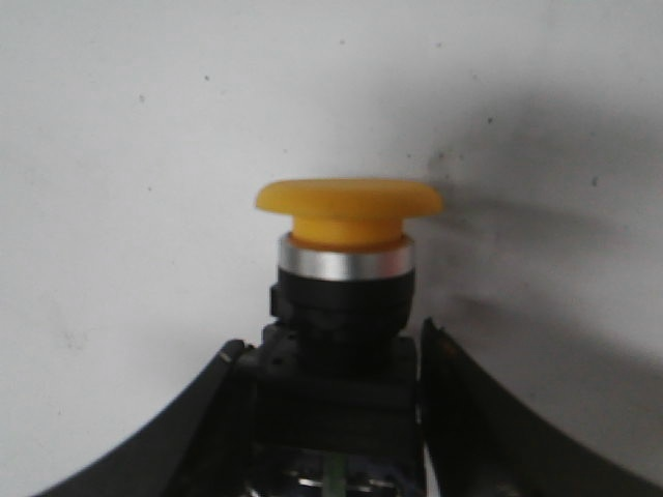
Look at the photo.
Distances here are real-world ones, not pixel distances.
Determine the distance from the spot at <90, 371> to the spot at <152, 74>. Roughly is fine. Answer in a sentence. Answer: The spot at <90, 371> and the spot at <152, 74> sit about 101 mm from each other.
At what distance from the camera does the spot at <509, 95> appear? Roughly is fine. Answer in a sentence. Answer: The distance between the lens and the spot at <509, 95> is 126 mm.
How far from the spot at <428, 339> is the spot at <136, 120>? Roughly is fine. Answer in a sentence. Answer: A string stretched from the spot at <136, 120> to the spot at <428, 339> would measure 107 mm.
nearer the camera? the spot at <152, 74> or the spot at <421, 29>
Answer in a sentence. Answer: Between the spot at <152, 74> and the spot at <421, 29>, the lens is nearest to the spot at <421, 29>.
